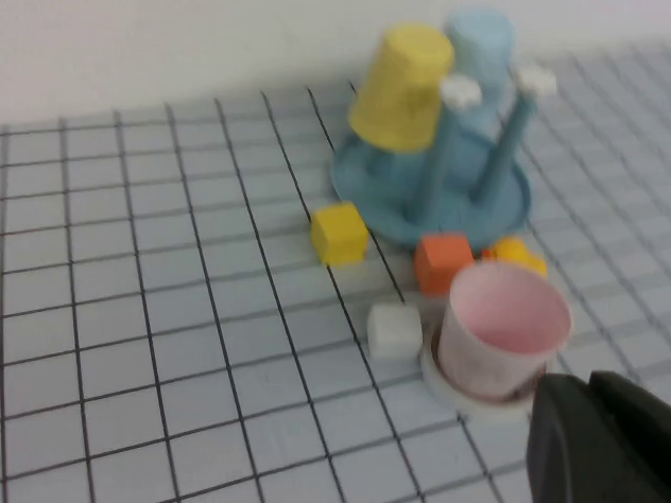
### Depth reading at the point at (411, 114)? [centimetres]
51.0cm

### Range to the point at (543, 70)? [centimetres]
50.1cm

### Please report the distance between the lens and the point at (256, 113). [centimetres]
64.0cm

### Tell me the distance from the camera to the point at (607, 246). [centimetres]
57.9cm

